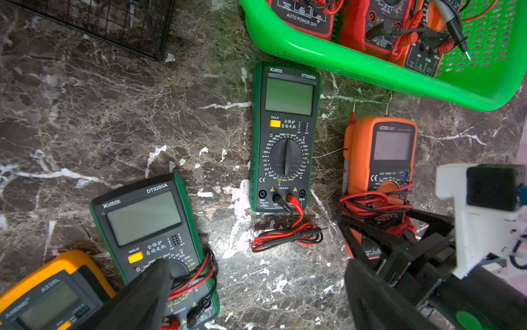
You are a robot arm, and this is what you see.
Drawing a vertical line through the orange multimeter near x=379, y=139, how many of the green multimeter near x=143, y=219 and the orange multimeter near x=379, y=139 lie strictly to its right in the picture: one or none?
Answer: None
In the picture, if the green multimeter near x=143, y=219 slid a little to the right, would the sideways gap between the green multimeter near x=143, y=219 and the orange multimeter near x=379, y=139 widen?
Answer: No
